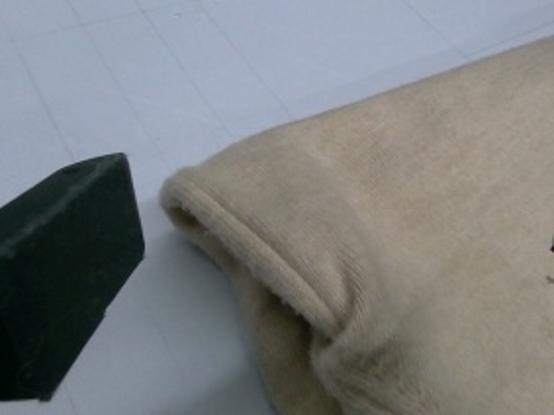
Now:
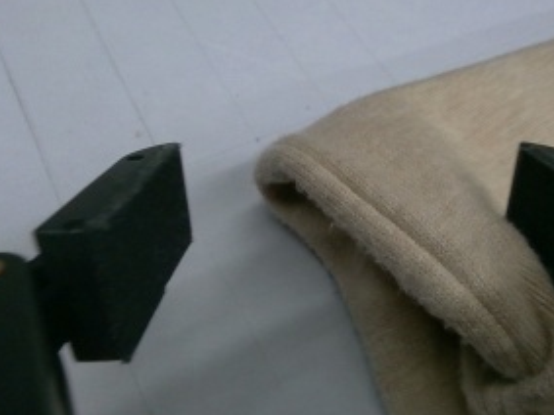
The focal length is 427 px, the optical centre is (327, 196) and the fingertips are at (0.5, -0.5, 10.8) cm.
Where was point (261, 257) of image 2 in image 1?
[176, 279]
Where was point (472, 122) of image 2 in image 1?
[342, 151]
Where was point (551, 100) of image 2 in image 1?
[407, 130]
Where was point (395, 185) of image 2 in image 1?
[255, 200]
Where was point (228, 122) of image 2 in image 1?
[149, 161]
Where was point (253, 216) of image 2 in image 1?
[168, 239]
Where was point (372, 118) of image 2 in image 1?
[253, 151]
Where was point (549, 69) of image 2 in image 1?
[409, 105]
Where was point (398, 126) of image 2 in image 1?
[271, 156]
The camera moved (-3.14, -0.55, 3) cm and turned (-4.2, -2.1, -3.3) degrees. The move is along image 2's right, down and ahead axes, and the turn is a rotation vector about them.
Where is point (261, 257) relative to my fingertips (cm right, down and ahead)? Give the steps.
Same point in image 1: (176, 279)
Lens distortion: small
With the camera's turn undone = (176, 279) rotated by (4.2, 2.1, 3.3) degrees = (191, 238)
Parallax in x = 191 - 261 = -70 px
Pixels from centre = 191 - 327 = -136 px
Depth = (focal length · move right - pixels from centre · move ahead) / parallax = (427 · (-3.14) - (-136) · 3) / (-70) = (-1340.78 - (-408)) / (-70) = -932.78 / (-70) = 13.3 cm
Right of the camera = (x - centre x) · depth / focal length = (261 - 327) · 13.3 / 427 = -2.1 cm
Down from the camera = (y - centre y) · depth / focal length = (257 - 196) · 13.3 / 427 = 1.9 cm
Offset = (right, down, depth) - fingertips = (-2.1, 1.9, 13.3) - (0.5, -0.5, 10.8) = (-2.6, 2.4, 2.5) cm
If I closed now, would that point be between the fingertips? no
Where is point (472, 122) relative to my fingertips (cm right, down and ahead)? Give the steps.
Same point in image 1: (342, 151)
Lens distortion: small
With the camera's turn undone = (342, 151) rotated by (4.2, 2.1, 3.3) degrees = (361, 120)
Parallax in x = 361 - 472 = -111 px
Pixels from centre = 361 - 327 = 34 px
Depth = (focal length · move right - pixels from centre · move ahead) / parallax = (427 · (-3.14) - 34 · 3) / (-111) = (-1340.78 - 102) / (-111) = -1442.78 / (-111) = 13.0 cm
Right of the camera = (x - centre x) · depth / focal length = (472 - 327) · 13.0 / 427 = 4.4 cm
Down from the camera = (y - centre y) · depth / focal length = (122 - 196) · 13.0 / 427 = -2.3 cm
Offset = (right, down, depth) - fingertips = (4.4, -2.3, 13.0) - (0.5, -0.5, 10.8) = (3.9, -1.8, 2.2) cm
If I closed now, would that point be between the fingertips? no
